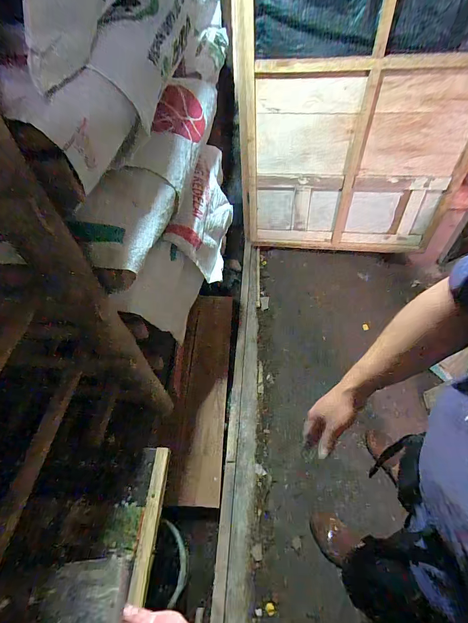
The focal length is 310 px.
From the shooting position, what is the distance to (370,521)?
1.130 metres

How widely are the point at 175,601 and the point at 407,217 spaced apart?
194.9 centimetres

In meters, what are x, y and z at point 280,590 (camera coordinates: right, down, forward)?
(0.153, 0.926, 1.037)

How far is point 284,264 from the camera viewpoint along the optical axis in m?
1.993

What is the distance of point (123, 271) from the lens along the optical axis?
505mm

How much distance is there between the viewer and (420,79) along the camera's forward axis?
3.674ft

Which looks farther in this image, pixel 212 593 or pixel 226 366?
pixel 226 366

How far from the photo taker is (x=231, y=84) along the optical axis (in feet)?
3.837

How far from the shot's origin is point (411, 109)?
1238 millimetres

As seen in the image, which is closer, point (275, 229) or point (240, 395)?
point (240, 395)

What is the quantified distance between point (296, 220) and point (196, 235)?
118.5cm

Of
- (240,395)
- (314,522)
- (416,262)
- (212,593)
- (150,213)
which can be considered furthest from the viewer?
(416,262)

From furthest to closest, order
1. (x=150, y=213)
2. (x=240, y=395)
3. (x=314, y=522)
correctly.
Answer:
(x=240, y=395), (x=314, y=522), (x=150, y=213)

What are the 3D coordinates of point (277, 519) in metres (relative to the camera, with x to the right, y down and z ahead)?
(0.161, 0.774, 1.160)

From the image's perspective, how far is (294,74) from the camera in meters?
1.167

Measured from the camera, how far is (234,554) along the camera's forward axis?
107.8cm

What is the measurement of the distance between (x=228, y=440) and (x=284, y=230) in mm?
1259

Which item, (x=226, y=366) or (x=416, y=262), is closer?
(x=226, y=366)

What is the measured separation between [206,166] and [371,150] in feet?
2.834

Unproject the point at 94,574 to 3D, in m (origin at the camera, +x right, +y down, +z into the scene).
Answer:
(-0.181, 0.342, 0.405)

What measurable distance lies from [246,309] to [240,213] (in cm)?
54.8

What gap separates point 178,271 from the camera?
38.63 inches

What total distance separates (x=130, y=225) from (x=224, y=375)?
97.8cm
